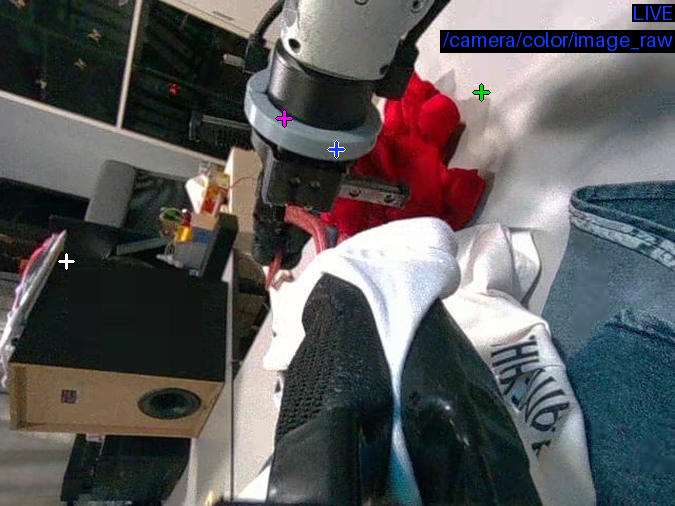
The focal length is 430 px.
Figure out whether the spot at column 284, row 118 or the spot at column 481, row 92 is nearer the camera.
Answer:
The spot at column 284, row 118.
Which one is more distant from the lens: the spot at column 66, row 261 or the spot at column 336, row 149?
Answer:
The spot at column 66, row 261.
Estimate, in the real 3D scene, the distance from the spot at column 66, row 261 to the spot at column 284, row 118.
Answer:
Around 85.0 cm.
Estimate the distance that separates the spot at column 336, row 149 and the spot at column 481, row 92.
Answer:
Around 18.2 cm.
